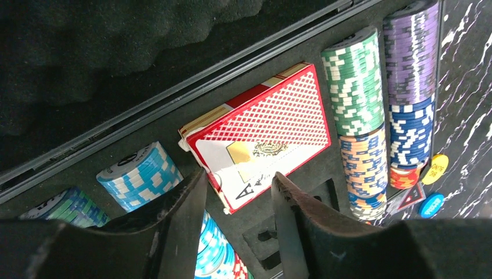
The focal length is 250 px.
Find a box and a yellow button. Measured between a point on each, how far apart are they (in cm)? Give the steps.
Box: at (261, 133), depth: about 15.8 cm
Yellow button: at (440, 159), depth: about 36.4 cm
Difference in the image plane: about 28.1 cm
Depth difference = 36.4 - 15.8 = 20.6 cm
Distance = sqrt(difference in the image plane^2 + depth difference^2) = sqrt(28.1^2 + 20.6^2) = 34.8 cm
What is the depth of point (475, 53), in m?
0.299
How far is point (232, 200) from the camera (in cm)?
16.9
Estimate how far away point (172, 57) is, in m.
0.133
